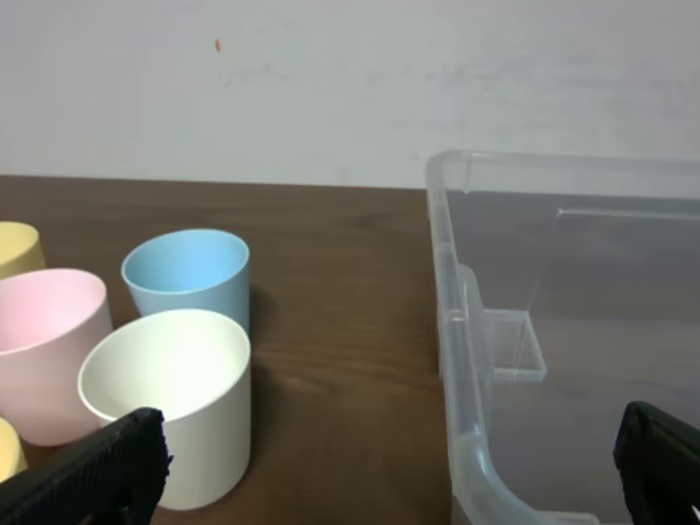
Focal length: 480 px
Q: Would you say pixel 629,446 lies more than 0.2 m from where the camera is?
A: no
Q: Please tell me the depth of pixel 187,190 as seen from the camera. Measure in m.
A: 0.60
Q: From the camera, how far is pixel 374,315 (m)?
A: 0.39
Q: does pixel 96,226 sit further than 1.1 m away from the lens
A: no
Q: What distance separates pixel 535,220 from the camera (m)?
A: 0.33
